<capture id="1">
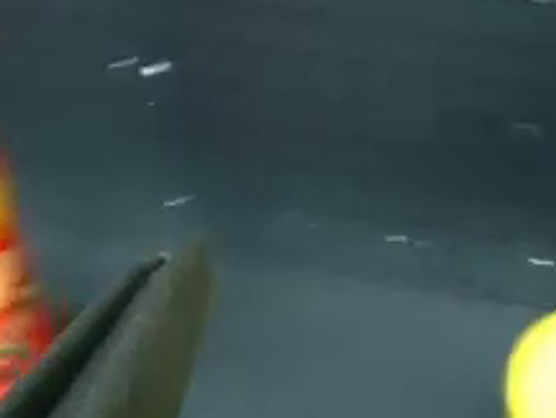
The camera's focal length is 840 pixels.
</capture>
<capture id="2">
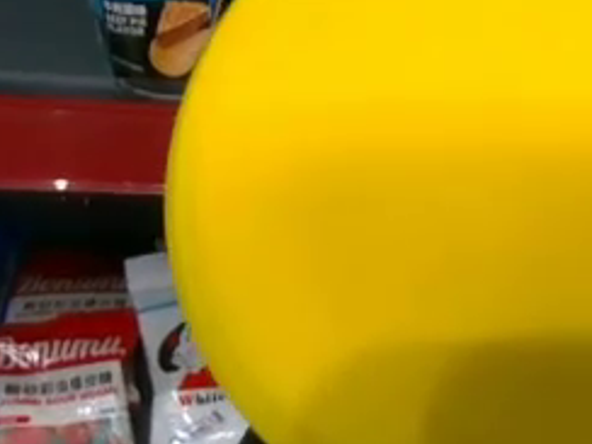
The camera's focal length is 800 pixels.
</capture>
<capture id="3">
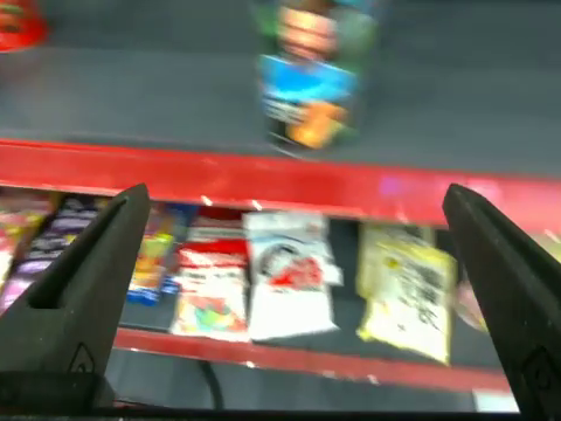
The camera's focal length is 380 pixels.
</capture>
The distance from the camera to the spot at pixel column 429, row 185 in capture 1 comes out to 0.528 m.
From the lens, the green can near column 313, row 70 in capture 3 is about 0.231 m away.
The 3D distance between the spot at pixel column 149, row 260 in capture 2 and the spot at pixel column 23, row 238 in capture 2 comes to 0.159 m.
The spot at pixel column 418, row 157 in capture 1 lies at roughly 0.519 m from the camera.
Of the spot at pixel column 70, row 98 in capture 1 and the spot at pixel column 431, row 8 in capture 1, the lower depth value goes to the spot at pixel column 431, row 8 in capture 1.
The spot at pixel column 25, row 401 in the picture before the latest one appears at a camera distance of 0.719 m.
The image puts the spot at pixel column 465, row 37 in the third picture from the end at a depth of 0.466 m.
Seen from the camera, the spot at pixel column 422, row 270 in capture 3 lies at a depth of 0.681 m.
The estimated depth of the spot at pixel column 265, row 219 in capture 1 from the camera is 0.587 m.
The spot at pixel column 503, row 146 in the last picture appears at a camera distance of 0.296 m.
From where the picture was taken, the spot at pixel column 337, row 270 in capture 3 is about 0.680 m away.
